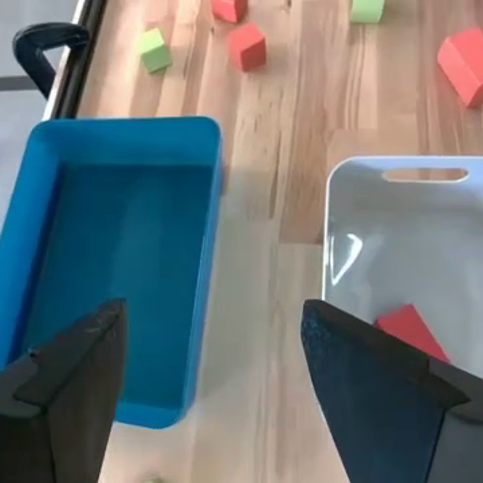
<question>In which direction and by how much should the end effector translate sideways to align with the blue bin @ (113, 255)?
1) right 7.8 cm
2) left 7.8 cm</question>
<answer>2</answer>
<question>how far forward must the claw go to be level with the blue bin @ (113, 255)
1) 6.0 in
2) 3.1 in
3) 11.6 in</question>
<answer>3</answer>
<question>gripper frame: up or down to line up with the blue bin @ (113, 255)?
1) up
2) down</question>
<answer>2</answer>
